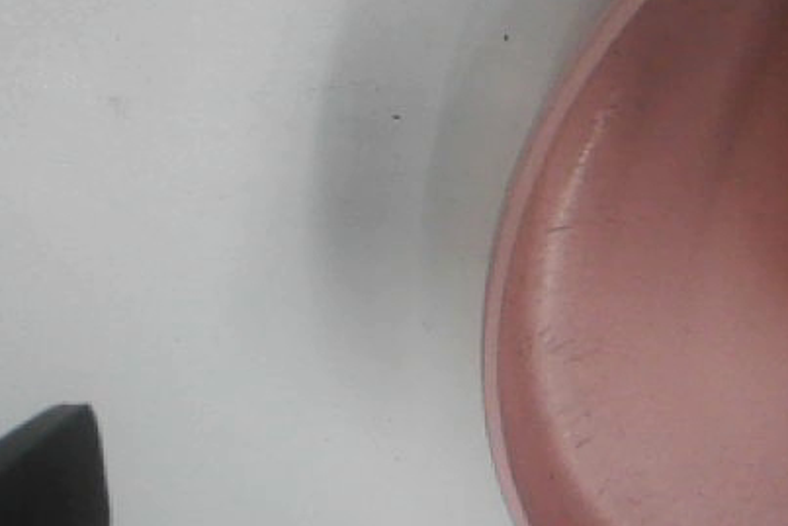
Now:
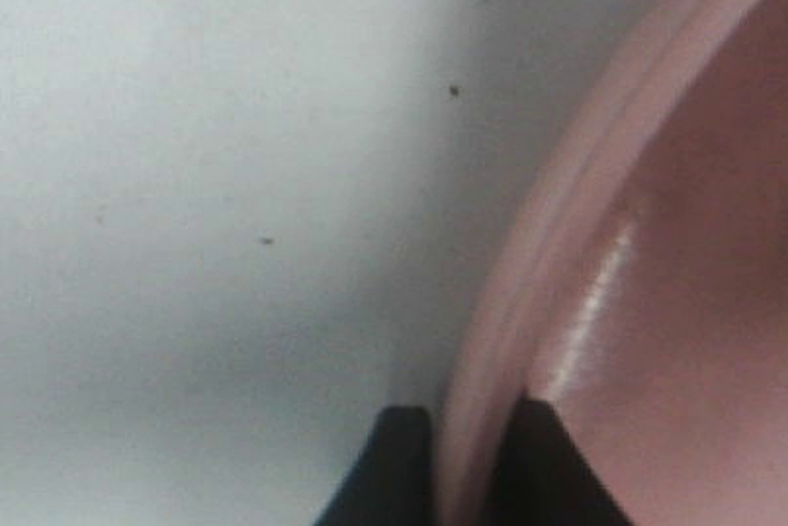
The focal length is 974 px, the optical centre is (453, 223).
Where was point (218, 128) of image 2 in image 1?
[376, 48]
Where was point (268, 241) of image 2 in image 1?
[397, 116]
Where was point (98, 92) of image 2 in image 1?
[317, 24]
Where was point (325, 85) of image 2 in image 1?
[435, 29]
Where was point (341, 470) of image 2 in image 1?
[426, 261]
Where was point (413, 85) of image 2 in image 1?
[483, 32]
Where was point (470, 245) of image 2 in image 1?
[509, 129]
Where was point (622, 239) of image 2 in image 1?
[597, 129]
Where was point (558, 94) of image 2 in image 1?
[564, 44]
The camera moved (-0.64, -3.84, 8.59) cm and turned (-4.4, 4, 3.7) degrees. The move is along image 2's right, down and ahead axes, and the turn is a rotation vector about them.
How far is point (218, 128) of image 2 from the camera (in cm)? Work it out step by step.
In image 1: (376, 48)
Lens distortion: small
Corrected for the turn = (376, 48) rotated by (4.4, -4, -3.7) degrees = (291, -25)
Shift in y = -25 - 128 = -153 px
Pixels from centre = -25 - 223 = -248 px
Depth = (focal length * move down - pixels from centre * move ahead) / shift = (974 * (-3.84) - (-248) * 8.59) / (-153) = (-3740.16 - (-2130.32)) / (-153) = -1609.84 / (-153) = 10.5 cm
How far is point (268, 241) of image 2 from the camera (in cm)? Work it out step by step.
In image 1: (397, 116)
Lens distortion: small
Corrected for the turn = (397, 116) rotated by (4.4, -4, -3.7) degrees = (318, 45)
Shift in y = 45 - 241 = -196 px
Pixels from centre = 45 - 223 = -178 px
Depth = (focal length * move down - pixels from centre * move ahead) / shift = (974 * (-3.84) - (-178) * 8.59) / (-196) = (-3740.16 - (-1529.02)) / (-196) = -2211.14 / (-196) = 11.3 cm
